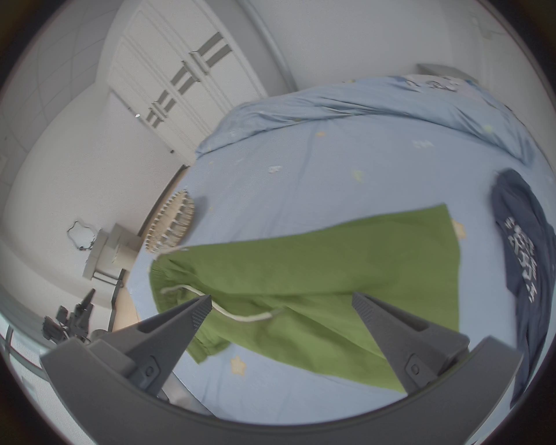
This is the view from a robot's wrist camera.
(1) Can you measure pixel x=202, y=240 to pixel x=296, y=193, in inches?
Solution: about 11.8in
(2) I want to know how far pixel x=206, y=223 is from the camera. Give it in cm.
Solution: about 44.7cm
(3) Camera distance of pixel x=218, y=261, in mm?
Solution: about 198mm
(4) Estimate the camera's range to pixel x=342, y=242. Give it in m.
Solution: about 0.176m
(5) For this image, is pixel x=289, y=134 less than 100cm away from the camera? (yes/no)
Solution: yes
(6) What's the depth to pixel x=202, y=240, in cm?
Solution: about 41.4cm
